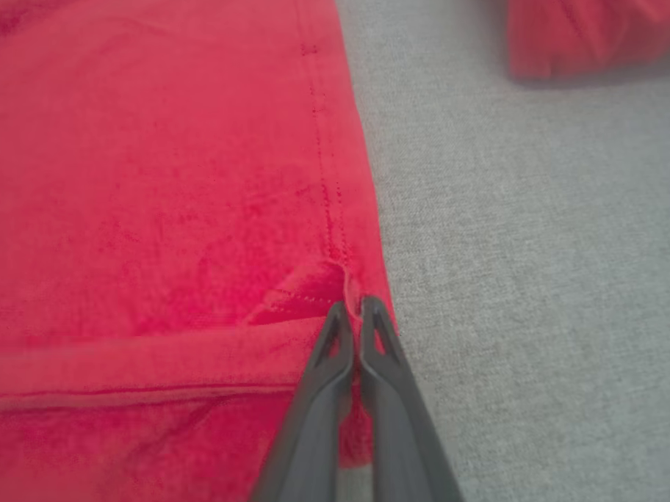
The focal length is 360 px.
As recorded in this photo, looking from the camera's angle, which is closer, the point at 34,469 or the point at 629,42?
the point at 34,469

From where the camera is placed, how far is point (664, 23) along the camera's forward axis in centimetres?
12.6

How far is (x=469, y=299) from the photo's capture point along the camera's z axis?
115mm

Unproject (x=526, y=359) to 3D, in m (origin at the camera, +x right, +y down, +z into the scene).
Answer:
(0.059, 0.034, 0.107)

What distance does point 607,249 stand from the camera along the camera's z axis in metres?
0.122

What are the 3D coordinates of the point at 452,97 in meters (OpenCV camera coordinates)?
(0.048, -0.062, 0.150)

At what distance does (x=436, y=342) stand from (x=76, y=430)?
0.105 m

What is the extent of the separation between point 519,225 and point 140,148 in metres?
0.137

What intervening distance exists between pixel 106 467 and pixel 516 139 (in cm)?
17.2

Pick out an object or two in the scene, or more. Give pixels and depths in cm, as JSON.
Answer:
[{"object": "red jersey", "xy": [139, 204], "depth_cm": 12.5}]

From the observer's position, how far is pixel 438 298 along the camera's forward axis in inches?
4.52

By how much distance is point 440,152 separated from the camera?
0.138m

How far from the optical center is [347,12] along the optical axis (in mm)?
176

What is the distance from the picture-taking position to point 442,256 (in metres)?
0.120

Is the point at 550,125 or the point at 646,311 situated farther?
the point at 550,125

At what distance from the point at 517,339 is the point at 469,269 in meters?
0.027

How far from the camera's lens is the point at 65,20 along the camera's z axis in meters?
0.163
